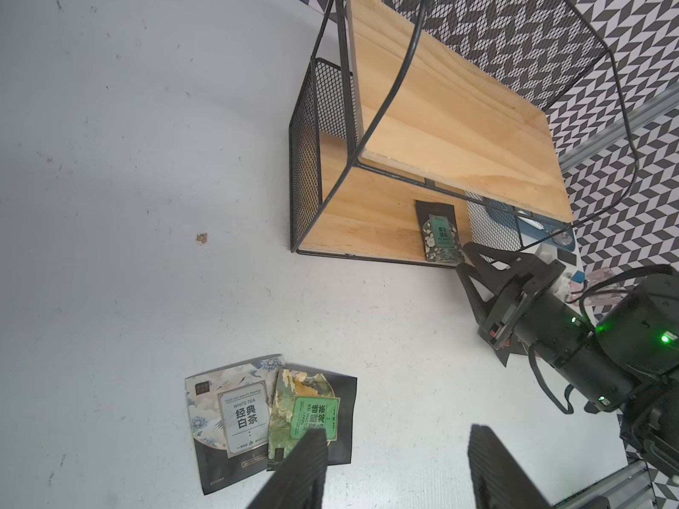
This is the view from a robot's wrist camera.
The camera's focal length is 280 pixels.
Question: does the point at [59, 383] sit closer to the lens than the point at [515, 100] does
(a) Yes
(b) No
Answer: (a) Yes

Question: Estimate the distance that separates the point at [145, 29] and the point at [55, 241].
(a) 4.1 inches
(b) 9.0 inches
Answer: (b) 9.0 inches

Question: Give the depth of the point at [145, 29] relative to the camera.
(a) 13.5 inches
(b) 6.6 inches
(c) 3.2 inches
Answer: (a) 13.5 inches

